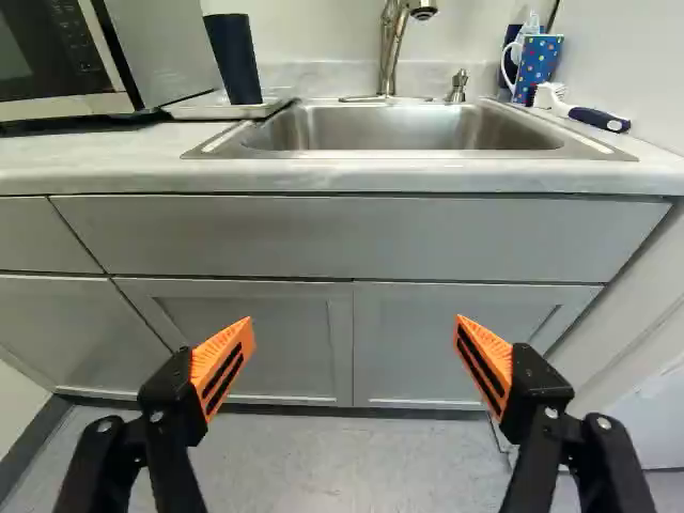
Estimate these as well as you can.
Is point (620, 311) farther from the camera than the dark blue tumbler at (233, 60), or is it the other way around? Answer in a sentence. Between point (620, 311) and the dark blue tumbler at (233, 60), the more distant from the lens is the dark blue tumbler at (233, 60).
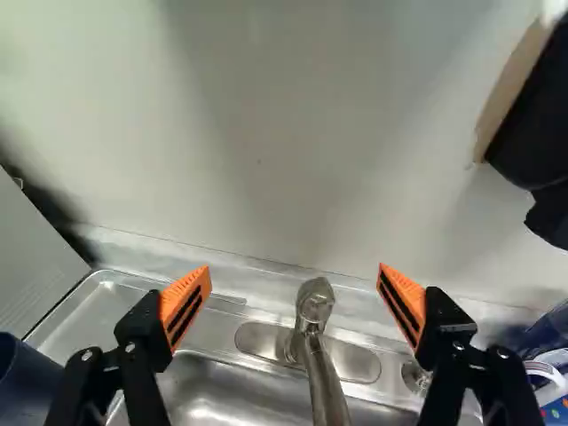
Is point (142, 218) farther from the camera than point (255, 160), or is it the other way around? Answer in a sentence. Between point (142, 218) and point (255, 160), the more distant from the lens is point (142, 218).
